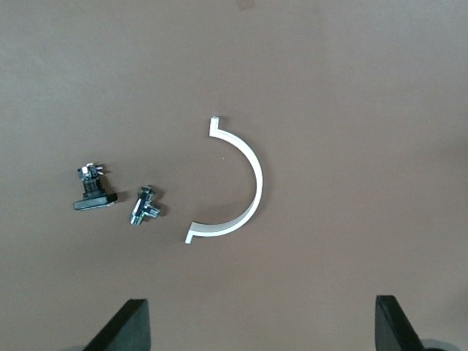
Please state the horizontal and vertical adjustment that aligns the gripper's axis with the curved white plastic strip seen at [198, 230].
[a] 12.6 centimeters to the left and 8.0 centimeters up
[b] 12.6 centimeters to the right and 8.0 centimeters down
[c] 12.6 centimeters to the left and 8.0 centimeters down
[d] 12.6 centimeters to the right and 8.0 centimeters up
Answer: [c] 12.6 centimeters to the left and 8.0 centimeters down
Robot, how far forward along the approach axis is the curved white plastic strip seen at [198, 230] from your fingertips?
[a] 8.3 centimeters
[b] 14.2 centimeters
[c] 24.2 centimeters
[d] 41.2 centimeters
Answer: [d] 41.2 centimeters
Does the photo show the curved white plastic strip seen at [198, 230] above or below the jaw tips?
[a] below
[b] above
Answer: [b] above
